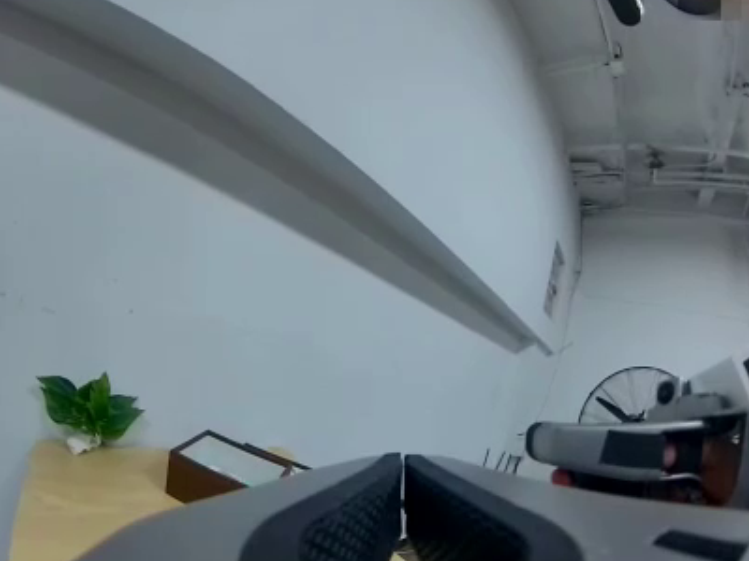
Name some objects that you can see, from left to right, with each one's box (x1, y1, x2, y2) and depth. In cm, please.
- brown wooden box: [167, 430, 307, 503]; 38.9 cm
- black fan: [579, 367, 678, 424]; 151.2 cm

